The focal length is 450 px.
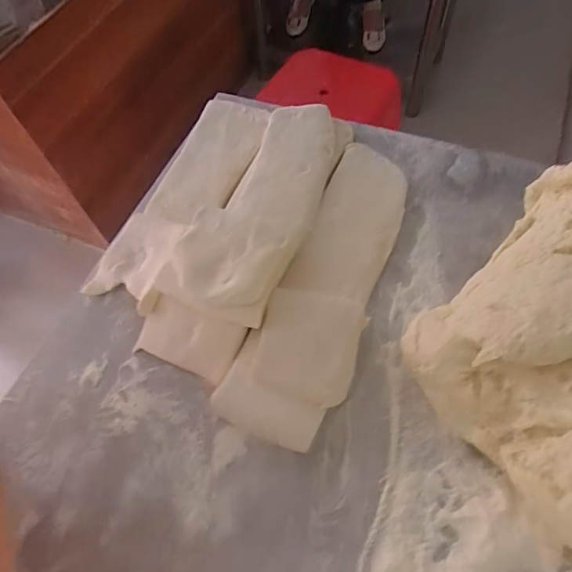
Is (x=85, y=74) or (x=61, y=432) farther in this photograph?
(x=85, y=74)

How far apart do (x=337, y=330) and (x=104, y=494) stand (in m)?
0.285

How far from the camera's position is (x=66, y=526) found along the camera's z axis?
43.3 cm

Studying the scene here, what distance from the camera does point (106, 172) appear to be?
1.338m

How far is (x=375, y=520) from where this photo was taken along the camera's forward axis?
41.9cm

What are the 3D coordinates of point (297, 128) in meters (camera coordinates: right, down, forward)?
(0.016, -0.226, 0.648)

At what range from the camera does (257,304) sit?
0.468m

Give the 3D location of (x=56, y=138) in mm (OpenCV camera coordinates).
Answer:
(-633, -406, 1242)

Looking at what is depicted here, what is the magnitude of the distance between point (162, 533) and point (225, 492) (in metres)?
0.068

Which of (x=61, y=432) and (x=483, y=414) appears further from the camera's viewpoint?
(x=61, y=432)

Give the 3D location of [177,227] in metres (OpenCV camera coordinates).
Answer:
(-0.136, -0.073, 0.568)

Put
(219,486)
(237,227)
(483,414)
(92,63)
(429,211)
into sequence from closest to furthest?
(483,414)
(219,486)
(237,227)
(429,211)
(92,63)

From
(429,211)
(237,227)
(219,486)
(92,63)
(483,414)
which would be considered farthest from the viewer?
(92,63)

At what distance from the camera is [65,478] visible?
1.497ft

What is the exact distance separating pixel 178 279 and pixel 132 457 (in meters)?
0.189

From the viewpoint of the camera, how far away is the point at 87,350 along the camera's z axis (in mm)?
532

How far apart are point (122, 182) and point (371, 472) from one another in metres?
1.213

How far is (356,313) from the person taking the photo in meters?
0.492

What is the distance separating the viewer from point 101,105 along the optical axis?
3.968 feet

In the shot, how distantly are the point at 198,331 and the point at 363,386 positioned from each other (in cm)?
18.6

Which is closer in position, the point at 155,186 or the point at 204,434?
the point at 204,434

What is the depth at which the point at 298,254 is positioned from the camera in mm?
537

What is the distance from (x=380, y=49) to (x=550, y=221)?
141.8cm
